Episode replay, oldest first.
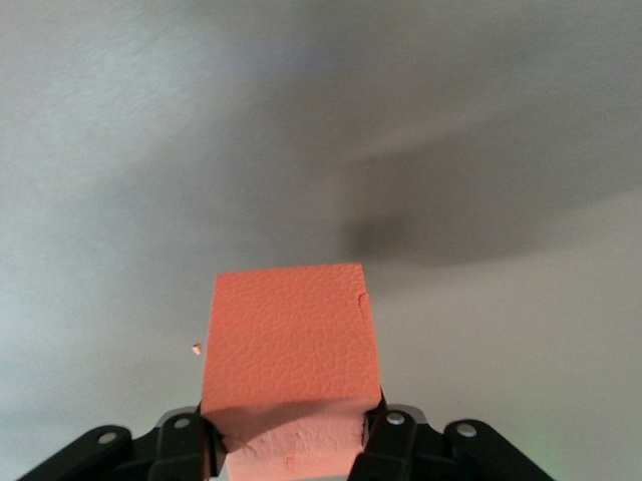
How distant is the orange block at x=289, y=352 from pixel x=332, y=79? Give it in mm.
115 mm.
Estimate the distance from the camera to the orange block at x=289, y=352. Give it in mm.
121 mm.
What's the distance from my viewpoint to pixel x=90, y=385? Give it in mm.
448 mm.
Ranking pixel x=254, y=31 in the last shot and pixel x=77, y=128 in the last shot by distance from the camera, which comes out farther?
Pixel x=77, y=128 in the last shot.
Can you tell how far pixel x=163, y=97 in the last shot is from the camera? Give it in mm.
189 mm.
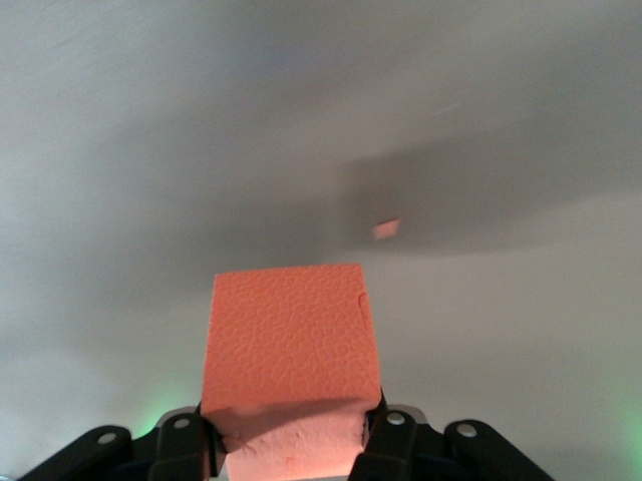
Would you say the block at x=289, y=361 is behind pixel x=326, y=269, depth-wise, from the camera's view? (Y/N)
N.
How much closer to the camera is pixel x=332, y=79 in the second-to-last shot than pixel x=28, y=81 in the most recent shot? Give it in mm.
32 mm.
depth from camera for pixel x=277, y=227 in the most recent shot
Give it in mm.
247 mm.
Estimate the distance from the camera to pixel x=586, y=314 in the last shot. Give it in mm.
257 mm.
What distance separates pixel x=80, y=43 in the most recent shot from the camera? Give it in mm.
181 mm.
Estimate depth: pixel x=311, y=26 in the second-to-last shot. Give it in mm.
155 mm.
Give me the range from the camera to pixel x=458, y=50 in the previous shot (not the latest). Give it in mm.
151 mm.
